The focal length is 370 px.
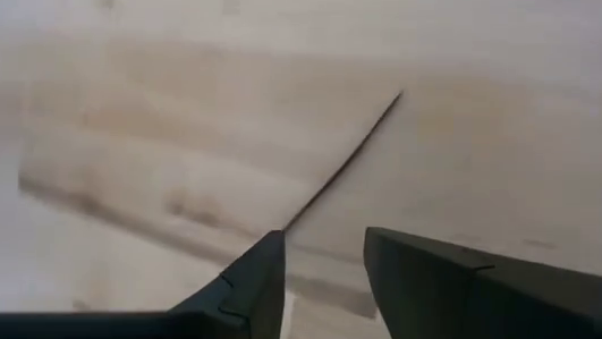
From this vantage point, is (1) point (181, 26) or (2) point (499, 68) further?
(1) point (181, 26)

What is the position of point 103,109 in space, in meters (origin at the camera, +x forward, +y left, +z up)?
(0.166, 0.090, 0.027)

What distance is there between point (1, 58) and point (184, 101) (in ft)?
0.401

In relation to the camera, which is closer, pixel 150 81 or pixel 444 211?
pixel 444 211

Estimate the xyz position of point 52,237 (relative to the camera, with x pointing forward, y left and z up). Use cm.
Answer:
(18.9, 13.2, -3.6)

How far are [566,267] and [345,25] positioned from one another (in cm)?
9.8

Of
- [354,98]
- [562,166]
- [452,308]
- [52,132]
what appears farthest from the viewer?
[52,132]

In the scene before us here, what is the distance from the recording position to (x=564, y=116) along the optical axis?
10.2cm

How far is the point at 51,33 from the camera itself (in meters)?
0.174

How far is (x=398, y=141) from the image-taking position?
0.119 metres

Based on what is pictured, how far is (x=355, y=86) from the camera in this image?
123 mm

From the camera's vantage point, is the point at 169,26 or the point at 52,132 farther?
the point at 52,132

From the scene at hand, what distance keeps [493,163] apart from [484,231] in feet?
0.068

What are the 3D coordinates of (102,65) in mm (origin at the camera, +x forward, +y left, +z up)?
(164, 90, 47)

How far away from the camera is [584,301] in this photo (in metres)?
0.046

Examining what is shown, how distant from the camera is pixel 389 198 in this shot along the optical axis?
122mm

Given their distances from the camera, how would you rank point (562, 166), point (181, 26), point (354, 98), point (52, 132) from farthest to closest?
point (52, 132) > point (181, 26) > point (354, 98) > point (562, 166)

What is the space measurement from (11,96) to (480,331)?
9.17 inches

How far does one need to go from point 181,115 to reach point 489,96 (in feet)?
0.365

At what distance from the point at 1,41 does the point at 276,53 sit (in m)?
0.160

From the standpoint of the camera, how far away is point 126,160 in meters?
0.164

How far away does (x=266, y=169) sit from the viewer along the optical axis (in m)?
0.138

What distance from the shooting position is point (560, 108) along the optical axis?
0.102m
